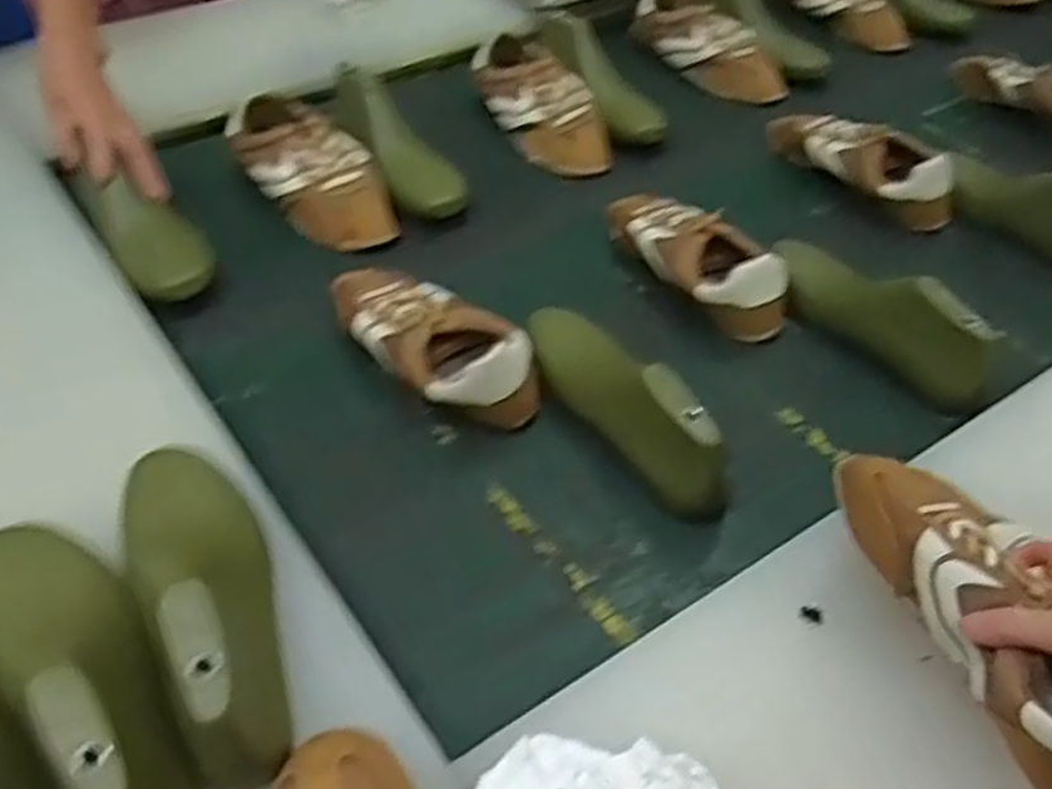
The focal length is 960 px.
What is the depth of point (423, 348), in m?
0.82
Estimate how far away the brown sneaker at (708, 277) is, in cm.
95.7
